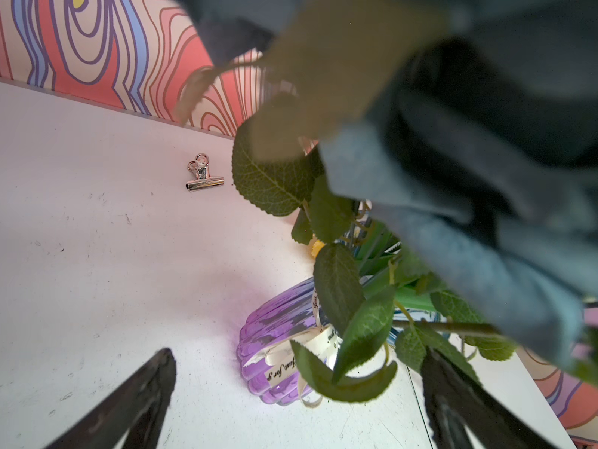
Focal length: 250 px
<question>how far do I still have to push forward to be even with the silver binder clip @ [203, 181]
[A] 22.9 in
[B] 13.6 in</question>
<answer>B</answer>
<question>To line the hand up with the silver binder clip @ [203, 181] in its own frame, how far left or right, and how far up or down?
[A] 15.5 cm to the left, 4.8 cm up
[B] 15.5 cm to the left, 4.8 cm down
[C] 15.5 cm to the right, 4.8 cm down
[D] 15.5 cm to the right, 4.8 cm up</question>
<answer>B</answer>
